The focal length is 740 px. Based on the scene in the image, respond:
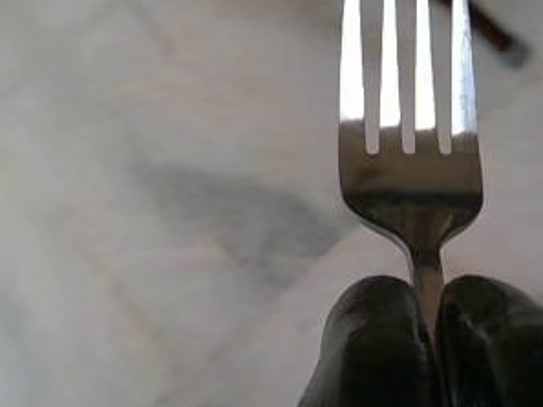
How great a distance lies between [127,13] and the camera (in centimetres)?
73.7

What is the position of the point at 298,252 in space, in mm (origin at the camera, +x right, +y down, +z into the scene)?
(26, 46, 670)

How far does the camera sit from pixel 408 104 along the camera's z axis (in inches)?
4.88

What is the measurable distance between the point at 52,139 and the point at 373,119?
0.618 m

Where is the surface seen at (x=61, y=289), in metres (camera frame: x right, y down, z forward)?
(-0.189, 0.079, 0.674)

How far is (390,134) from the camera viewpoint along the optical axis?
0.394ft

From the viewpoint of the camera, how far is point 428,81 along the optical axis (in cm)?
12.3

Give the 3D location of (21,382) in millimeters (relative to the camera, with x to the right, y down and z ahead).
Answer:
(-221, 160, 657)

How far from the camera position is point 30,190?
0.697 meters

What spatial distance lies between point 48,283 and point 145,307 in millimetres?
91

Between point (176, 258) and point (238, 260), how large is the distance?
0.186 feet

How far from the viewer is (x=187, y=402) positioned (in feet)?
2.116

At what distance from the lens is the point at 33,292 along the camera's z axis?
67.5cm

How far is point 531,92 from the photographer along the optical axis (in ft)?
2.315

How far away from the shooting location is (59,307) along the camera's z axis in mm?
670

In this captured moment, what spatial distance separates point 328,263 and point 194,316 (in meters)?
0.129

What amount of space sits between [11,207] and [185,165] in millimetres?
164
